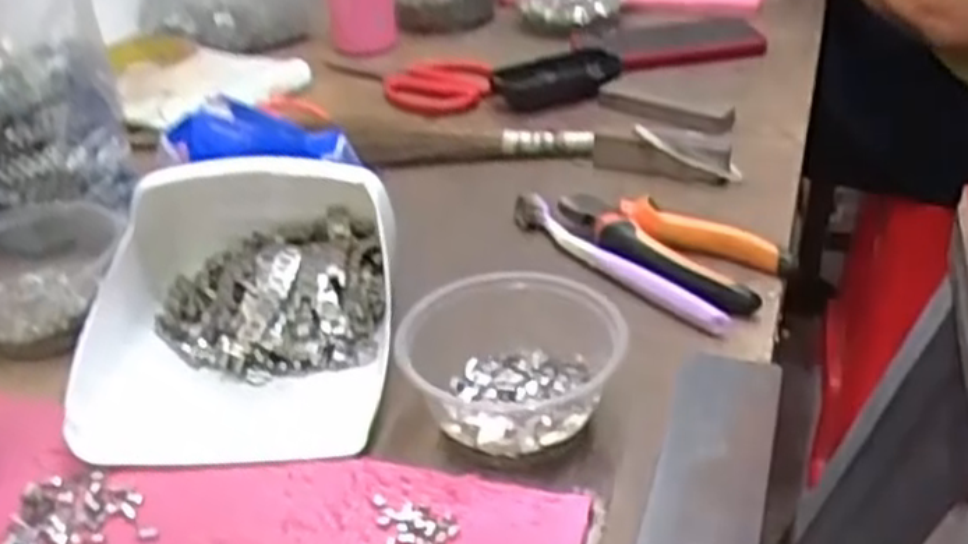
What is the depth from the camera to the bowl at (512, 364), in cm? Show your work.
Edge pixels: (394, 346), (628, 346)
Actual size parallel to the image plane ~ 11.5 cm
Size in the image = 628 - 394 = 234 px
Focal length ~ 1000 px
Distance = focal length * actual size / size in the image = 1000 * 11.5 / 234 = 49.1 cm
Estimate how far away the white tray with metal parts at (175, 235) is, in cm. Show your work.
Edge pixels: (74, 350), (390, 350)
Actual size parallel to the image plane ~ 16.7 cm
Size in the image = 390 - 74 = 316 px
Distance = focal length * actual size / size in the image = 1000 * 16.7 / 316 = 52.8 cm
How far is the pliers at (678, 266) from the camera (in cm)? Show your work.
Edge pixels: (557, 201), (790, 265)
Actual size parallel to the image plane ~ 14.6 cm
Size in the image = sqrt((790 - 557)**2 + (265 - 201)**2) = 242 px
Distance = focal length * actual size / size in the image = 1000 * 14.6 / 242 = 60.3 cm
